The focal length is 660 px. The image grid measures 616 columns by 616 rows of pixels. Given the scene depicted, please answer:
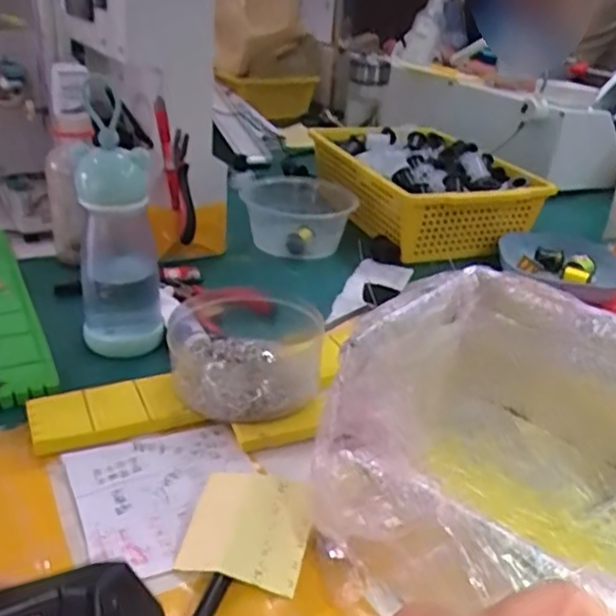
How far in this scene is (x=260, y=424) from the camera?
1.586 ft

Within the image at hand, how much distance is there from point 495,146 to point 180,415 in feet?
3.252

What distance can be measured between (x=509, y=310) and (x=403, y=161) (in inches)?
22.32

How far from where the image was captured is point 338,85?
202.2 centimetres

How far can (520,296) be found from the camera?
1.421 ft

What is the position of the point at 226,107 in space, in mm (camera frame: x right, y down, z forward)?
(-222, -548, 1785)

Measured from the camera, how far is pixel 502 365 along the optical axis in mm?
454

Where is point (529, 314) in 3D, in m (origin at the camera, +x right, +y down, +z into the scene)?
(0.145, 0.004, 0.428)

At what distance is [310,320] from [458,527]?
32.6 cm

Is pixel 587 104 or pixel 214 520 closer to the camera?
pixel 214 520

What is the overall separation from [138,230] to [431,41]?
1.561m

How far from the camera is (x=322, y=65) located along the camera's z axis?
2023mm

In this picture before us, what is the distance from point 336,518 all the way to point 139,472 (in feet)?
0.556

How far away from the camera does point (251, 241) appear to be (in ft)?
3.026

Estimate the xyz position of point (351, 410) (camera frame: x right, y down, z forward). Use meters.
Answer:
(0.024, 0.056, 0.357)

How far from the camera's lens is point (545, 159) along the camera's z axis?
125.8cm

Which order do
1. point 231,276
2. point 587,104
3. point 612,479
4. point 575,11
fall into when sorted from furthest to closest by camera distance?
point 575,11, point 587,104, point 231,276, point 612,479

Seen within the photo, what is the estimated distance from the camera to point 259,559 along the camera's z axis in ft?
1.237

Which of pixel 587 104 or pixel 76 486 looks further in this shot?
pixel 587 104

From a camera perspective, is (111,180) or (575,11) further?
(575,11)

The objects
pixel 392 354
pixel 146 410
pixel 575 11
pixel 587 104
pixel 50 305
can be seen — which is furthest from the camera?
pixel 575 11

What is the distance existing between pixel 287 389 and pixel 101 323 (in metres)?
0.241

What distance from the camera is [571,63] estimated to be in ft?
4.734
